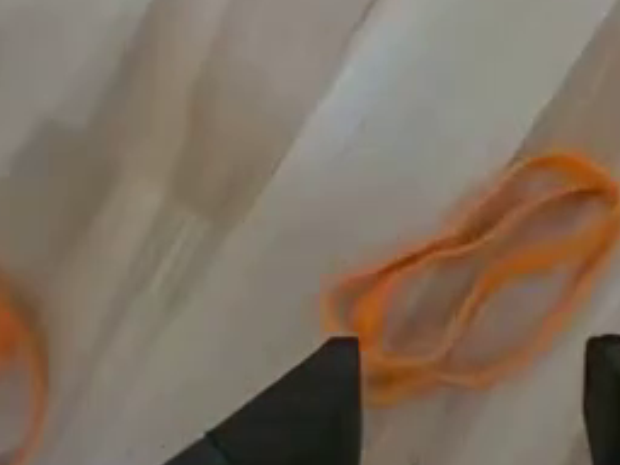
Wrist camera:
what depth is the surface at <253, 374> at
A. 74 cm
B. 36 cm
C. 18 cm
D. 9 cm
C.

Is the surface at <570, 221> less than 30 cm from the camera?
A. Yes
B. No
A.

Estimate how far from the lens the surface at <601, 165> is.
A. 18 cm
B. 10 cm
A.

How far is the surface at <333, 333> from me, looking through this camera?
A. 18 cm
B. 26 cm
A.

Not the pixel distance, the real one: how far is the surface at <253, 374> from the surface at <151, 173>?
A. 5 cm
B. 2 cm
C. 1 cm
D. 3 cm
A.

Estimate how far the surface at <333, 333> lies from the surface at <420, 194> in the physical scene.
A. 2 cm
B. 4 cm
B.

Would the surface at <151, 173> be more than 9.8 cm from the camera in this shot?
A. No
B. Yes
B.

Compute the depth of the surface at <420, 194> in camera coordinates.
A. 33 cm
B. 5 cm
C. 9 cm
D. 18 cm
D.

